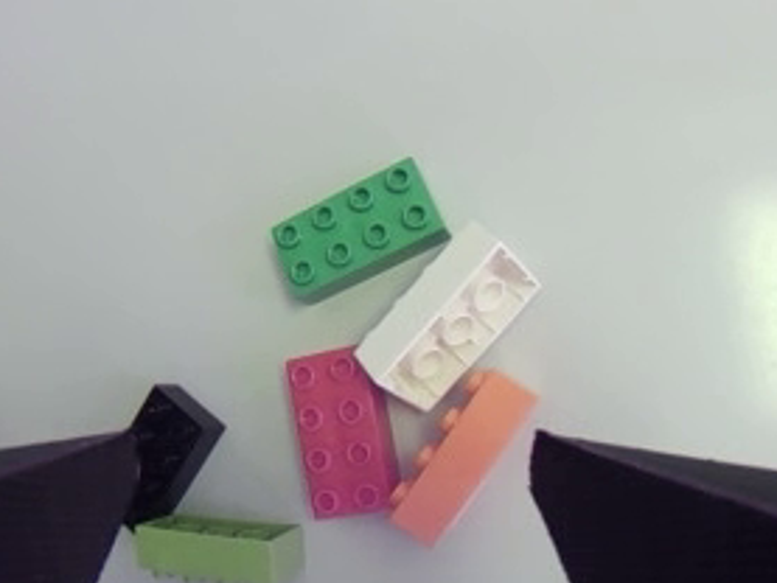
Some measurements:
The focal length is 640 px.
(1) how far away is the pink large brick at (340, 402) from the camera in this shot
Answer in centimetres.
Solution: 23.2 centimetres
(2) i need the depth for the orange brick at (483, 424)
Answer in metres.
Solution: 0.203 metres
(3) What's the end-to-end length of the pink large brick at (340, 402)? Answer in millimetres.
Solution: 61 millimetres
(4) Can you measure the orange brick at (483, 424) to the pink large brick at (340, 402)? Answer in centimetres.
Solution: 5.5 centimetres
